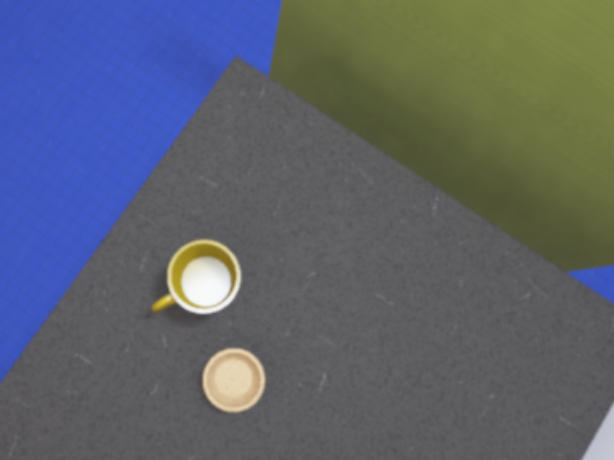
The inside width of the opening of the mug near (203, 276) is 9 centimeters.
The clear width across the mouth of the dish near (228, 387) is 8 centimeters.
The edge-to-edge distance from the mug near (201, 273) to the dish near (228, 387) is 6 centimeters.
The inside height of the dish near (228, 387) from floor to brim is 3 centimeters.
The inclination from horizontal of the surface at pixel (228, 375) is 0 deg.
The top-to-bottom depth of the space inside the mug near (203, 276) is 11 centimeters.
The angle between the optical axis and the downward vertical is 10 deg.
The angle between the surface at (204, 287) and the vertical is 90 deg.
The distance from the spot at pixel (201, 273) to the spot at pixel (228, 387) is 18 centimeters.
